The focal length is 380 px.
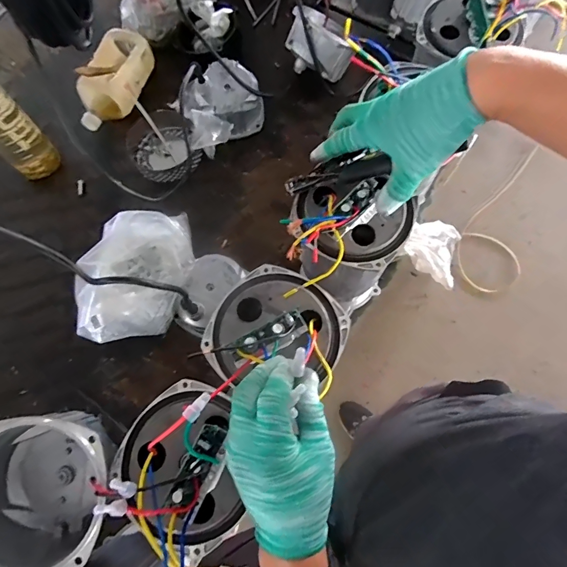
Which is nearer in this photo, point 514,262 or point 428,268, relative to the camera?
point 428,268

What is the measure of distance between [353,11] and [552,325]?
1304mm

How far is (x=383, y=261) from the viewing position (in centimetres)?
41.5

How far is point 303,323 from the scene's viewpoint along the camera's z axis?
389mm

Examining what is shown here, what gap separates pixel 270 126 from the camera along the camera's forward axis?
77.3cm

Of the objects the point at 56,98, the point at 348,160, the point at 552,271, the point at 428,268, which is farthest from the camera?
the point at 552,271

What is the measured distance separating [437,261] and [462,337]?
1.081 feet

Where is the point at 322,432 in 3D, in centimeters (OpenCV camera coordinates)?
(3.2, 12.1, 31.0)

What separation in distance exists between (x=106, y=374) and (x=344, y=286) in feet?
1.34

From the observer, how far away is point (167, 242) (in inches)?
23.50

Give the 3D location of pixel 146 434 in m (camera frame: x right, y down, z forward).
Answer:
(-0.132, 0.146, 0.369)

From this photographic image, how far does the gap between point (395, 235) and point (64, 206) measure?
62.9 centimetres

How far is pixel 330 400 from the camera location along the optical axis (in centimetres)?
133.5

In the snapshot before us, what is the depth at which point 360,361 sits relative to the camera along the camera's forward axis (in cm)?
141.2

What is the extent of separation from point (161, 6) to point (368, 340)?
1.16 metres

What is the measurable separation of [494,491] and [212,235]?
0.55m

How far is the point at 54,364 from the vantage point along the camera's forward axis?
24.23 inches

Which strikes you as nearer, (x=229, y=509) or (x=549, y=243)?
(x=229, y=509)

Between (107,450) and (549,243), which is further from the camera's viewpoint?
(549,243)

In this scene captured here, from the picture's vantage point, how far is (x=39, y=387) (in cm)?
59.1

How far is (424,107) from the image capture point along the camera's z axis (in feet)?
1.03

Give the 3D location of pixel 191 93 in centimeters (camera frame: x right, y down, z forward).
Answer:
(-17.4, -36.1, 72.6)

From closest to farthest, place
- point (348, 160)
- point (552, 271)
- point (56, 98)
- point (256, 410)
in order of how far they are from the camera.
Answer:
point (256, 410) < point (348, 160) < point (56, 98) < point (552, 271)
